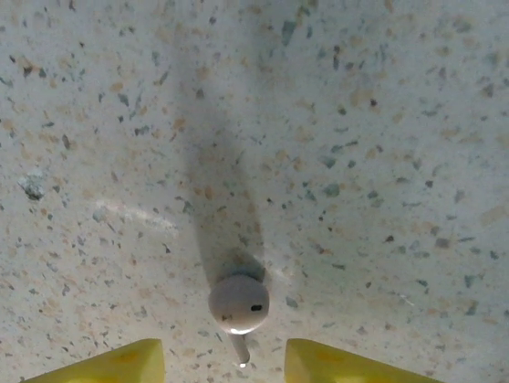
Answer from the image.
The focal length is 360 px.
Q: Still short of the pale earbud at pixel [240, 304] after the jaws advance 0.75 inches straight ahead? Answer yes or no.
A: no
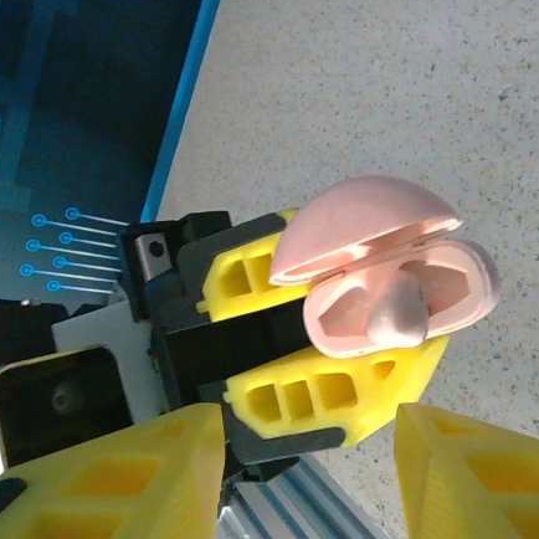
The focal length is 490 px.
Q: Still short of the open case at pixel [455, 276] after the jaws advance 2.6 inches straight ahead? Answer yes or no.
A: no
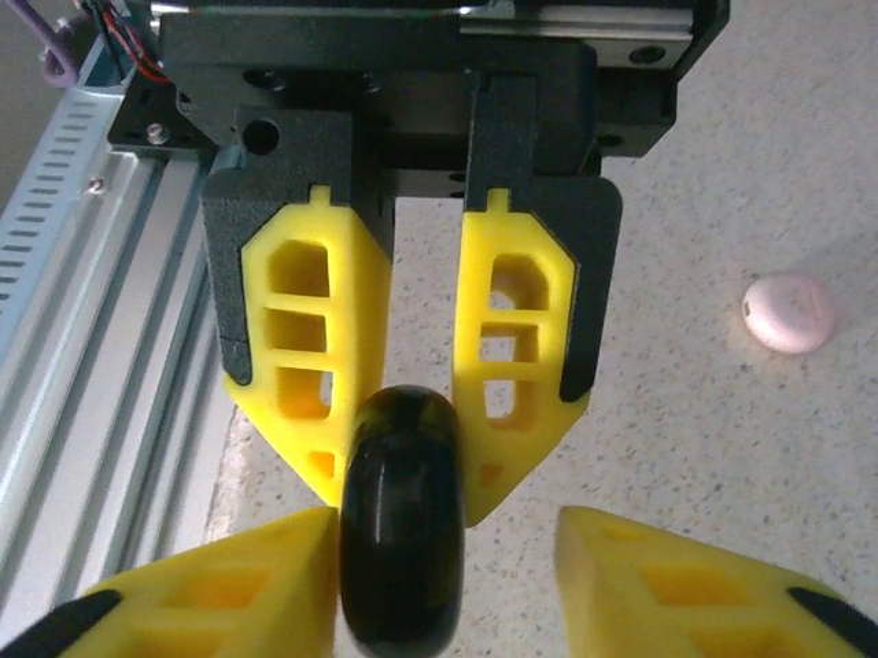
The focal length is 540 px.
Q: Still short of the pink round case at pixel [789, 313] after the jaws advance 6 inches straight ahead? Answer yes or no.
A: yes
